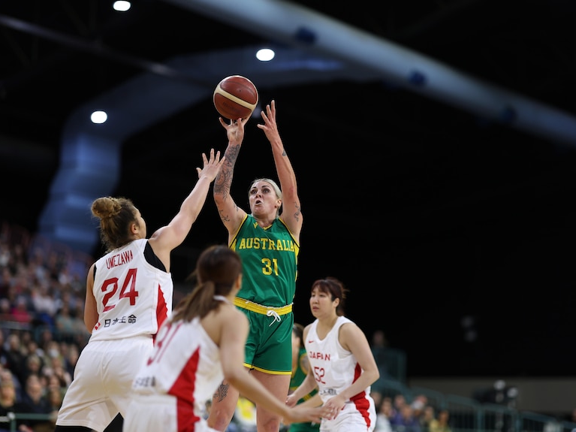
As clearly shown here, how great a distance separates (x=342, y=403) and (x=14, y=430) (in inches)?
232

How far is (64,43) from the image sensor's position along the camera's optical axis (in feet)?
59.5

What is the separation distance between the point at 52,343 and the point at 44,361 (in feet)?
2.16

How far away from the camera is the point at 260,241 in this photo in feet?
21.9

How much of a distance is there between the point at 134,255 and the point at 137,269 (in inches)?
3.8

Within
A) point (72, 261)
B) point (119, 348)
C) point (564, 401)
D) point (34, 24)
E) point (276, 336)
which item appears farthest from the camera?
point (564, 401)

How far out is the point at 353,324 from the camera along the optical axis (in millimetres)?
7195

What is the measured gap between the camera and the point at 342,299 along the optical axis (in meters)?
7.47

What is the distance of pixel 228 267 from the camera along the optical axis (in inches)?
180

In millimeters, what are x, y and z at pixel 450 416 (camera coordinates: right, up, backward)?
(4247, -5250, -22638)

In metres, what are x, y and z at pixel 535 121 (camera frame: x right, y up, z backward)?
(6.14, 2.35, -21.51)

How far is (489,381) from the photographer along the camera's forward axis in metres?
27.5

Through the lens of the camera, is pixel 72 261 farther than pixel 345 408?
Yes

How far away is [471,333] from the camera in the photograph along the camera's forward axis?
93.0 ft

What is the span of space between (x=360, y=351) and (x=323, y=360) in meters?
0.44

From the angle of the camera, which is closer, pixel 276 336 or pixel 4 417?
pixel 276 336

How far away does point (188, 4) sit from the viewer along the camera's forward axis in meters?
15.3

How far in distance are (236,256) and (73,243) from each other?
18869 mm

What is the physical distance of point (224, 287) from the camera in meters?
4.60

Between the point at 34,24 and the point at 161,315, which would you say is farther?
the point at 34,24

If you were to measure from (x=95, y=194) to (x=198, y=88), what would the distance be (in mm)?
4264

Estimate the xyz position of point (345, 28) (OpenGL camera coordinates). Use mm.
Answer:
(1149, 3766, -17399)

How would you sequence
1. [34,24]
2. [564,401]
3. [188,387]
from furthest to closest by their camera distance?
[564,401] > [34,24] > [188,387]
